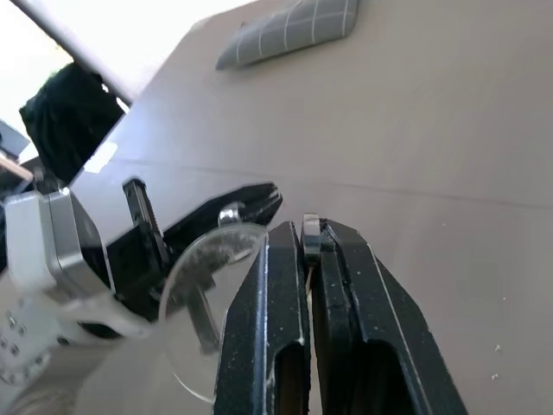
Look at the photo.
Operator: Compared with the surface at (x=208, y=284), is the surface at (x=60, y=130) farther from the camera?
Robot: yes
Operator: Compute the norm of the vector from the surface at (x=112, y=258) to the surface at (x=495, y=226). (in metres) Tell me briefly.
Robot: approx 0.231 meters
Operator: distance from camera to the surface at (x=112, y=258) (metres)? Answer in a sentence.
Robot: It's 0.183 meters away.
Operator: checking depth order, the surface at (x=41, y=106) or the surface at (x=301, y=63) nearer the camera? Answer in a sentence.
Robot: That's the surface at (x=301, y=63).
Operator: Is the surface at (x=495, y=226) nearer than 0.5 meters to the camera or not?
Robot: yes
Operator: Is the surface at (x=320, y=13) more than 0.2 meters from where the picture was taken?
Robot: yes
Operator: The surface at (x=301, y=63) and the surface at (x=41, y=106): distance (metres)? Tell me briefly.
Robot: Around 0.982 meters, point to point.
